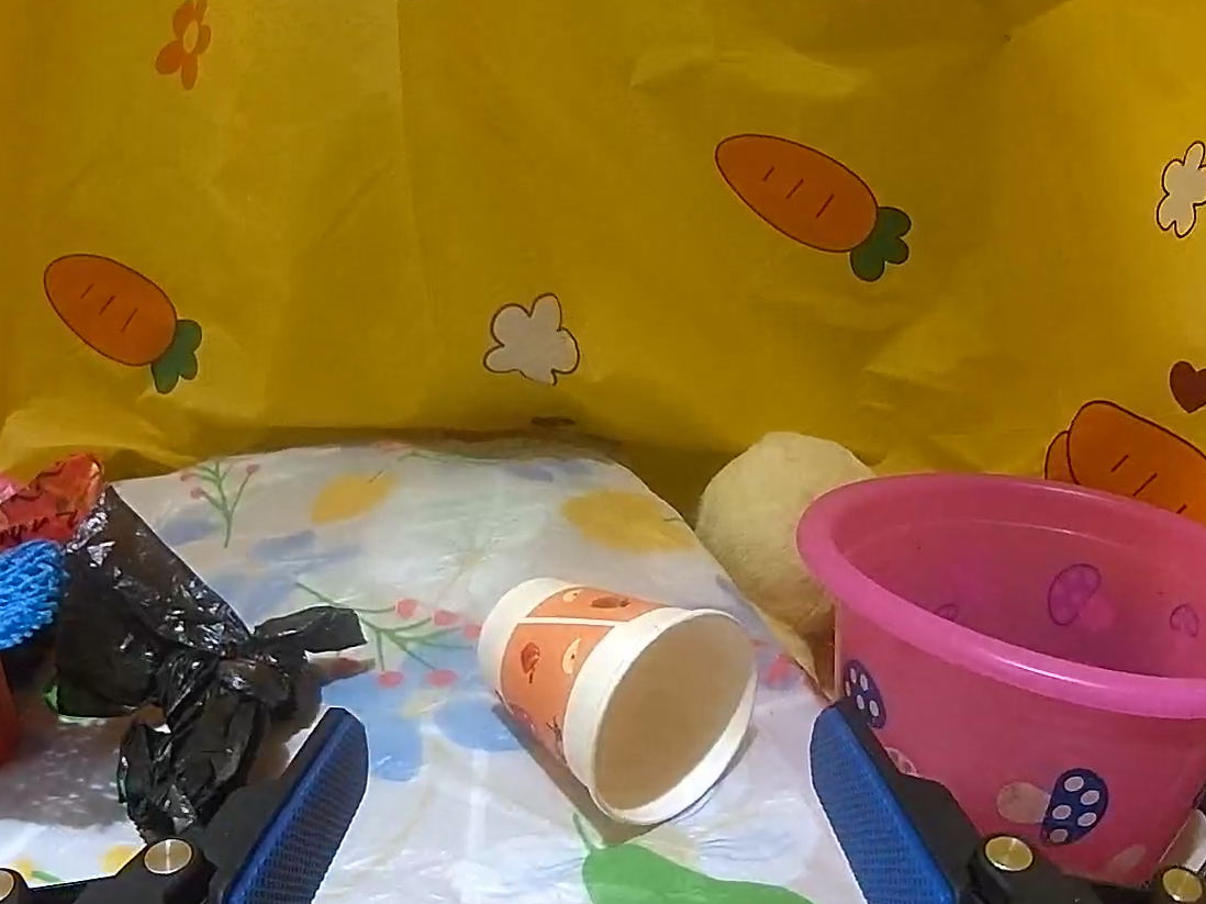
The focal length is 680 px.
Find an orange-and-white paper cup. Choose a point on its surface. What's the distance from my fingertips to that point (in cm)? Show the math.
Where the fingertips would meet: at (589, 732), depth ≈ 12.9 cm
Orange-and-white paper cup: at (634, 691), depth ≈ 18.9 cm
Forward = object depth − fingertip depth = 18.9 − 12.9 = 6.0 cm
Right of the fingertips ≈ 1.3 cm
Down from the fingertips ≈ 0.5 cm
Straight-line distance = √(forward² + right² + down²) = √(6.0² + 1.3² + 0.5²) = 6.2 cm
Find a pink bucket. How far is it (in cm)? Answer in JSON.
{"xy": [975, 637], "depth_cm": 17.0}
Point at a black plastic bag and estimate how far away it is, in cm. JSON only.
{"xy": [152, 647], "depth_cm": 23.7}
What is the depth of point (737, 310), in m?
0.502
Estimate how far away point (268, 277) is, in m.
0.408
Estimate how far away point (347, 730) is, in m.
0.105
